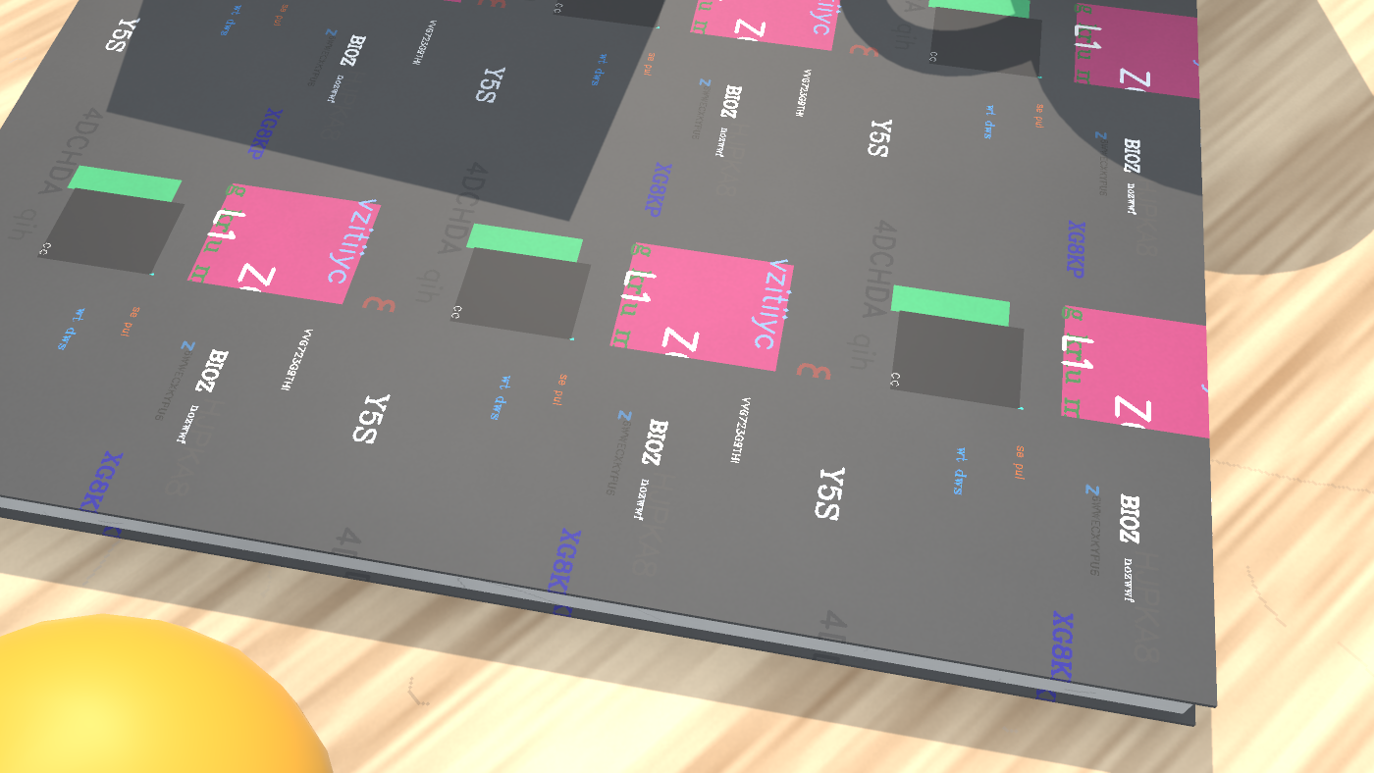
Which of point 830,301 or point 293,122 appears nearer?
point 830,301

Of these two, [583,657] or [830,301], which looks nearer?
[583,657]

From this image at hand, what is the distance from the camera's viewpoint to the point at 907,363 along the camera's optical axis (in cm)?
23.1

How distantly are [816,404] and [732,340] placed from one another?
20mm

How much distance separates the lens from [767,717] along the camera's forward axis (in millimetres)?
209

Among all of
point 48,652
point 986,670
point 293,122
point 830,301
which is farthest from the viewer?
point 293,122

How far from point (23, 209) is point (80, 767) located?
0.467 ft

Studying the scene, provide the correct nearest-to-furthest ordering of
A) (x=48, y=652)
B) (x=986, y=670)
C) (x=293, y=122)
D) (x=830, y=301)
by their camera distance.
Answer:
1. (x=48, y=652)
2. (x=986, y=670)
3. (x=830, y=301)
4. (x=293, y=122)

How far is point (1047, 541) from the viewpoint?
0.213 m

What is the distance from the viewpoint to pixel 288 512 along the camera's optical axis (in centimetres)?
21.6

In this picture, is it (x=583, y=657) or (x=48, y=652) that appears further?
(x=583, y=657)

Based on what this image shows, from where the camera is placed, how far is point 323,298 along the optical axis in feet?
0.783

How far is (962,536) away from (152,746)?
0.414ft

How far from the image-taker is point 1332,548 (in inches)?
8.83

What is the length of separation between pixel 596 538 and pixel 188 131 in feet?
0.405

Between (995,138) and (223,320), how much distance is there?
15.3 cm

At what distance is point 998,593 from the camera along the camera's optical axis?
8.20 inches

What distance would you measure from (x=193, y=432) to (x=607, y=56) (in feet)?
0.372

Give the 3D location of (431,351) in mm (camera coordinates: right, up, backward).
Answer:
(-46, 6, -232)

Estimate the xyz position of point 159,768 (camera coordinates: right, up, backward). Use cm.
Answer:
(-6.1, -4.4, -14.9)

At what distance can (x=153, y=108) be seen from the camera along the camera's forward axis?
26.3 centimetres

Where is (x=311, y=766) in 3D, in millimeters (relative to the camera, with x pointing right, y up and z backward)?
(-49, -50, -168)

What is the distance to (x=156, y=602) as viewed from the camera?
21.9cm
